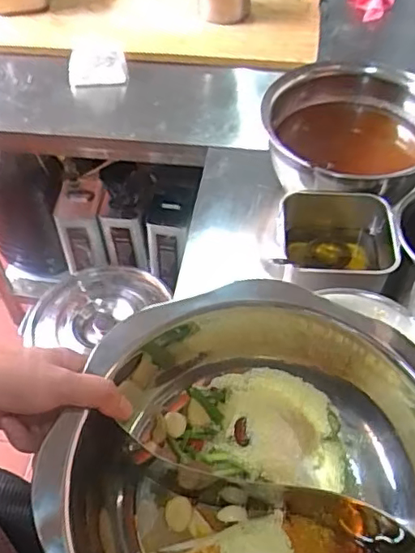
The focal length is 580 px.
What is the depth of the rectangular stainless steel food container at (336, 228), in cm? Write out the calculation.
Edges: (276, 231), (396, 236)
Actual size: about 17.6 cm
Apparent size = sqrt((396 - 276)^2 + (236 - 231)^2) = 120 px
Distance = focal length * actual size / apparent size = 580 * 17.6 / 120 = 85.1 cm
